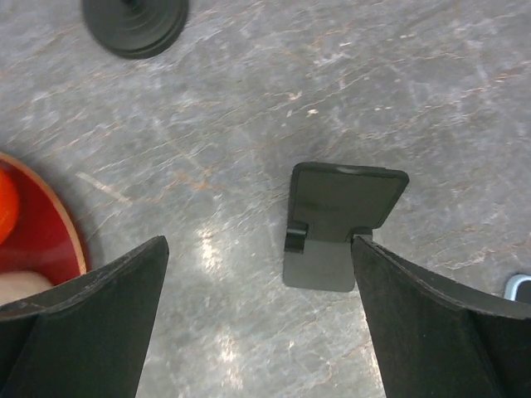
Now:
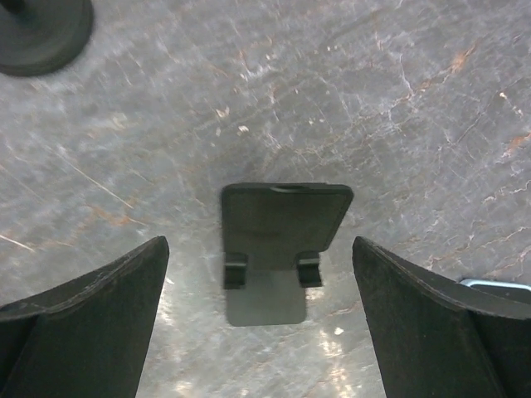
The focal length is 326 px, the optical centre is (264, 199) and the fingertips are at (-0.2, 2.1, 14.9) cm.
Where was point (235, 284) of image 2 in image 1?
[295, 248]
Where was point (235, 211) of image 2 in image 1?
[301, 185]
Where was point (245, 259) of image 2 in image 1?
[305, 228]
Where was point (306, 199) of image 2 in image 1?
[364, 181]
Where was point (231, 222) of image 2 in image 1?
[297, 194]
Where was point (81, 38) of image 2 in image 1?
[178, 25]
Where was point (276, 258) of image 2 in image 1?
[332, 231]
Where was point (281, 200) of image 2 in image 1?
[344, 179]
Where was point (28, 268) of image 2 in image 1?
[125, 218]
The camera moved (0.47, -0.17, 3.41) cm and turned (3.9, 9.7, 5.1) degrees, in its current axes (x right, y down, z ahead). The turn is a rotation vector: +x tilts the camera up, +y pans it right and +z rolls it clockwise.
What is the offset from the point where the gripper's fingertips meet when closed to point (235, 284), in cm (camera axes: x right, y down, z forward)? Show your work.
Match in image 1: (295, 248)
Lens distortion: small
Without the rotation = (295, 248) rotated by (-3.9, -9.7, -5.1) degrees = (245, 270)
Shift in y = 270 − 284 = -14 px
Pixels from centre = 270 − 199 = 71 px
Depth = (focal length × move down − pixels from centre × move ahead) / shift = (326 × (-0.17) − 71 × 3.41) / (-14) = (-55.42 − 242.11) / (-14) = -297.53 / (-14) = 21.3 cm
Right of the camera = (x − centre x) × depth / focal length = (235 − 264) × 21.3 / 326 = -1.9 cm
Down from the camera = (y − centre y) × depth / focal length = (284 − 199) × 21.3 / 326 = 5.6 cm
From the fingertips = (right, down, depth) − fingertips = (-1.9, 5.6, 21.3) − (-0.2, 2.1, 14.9) = (-1.7, 3.5, 6.4) cm
Is that point where the fingertips would close? no
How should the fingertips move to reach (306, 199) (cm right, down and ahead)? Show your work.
Match in image 1: (364, 181)
Lens distortion: small
Without the rotation = (364, 181) rotated by (-3.9, -9.7, -5.1) degrees = (305, 197)
Shift in y = 197 − 199 = -2 px, too small to triangulate
Depth ≈ 16.5 cm
Right of the camera = (x − centre x) × depth / focal length = (306 − 264) × 16.5 / 326 = 2.1 cm
Down from the camera = (y − centre y) × depth / focal length = (199 − 199) × 16.5 / 326 = 0.0 cm
From the fingertips = (right, down, depth) − fingertips = (2.1, 0.0, 16.5) − (-0.2, 2.1, 14.9) = (2.3, -2.1, 1.6) cm
Is that point where the fingertips would close? no
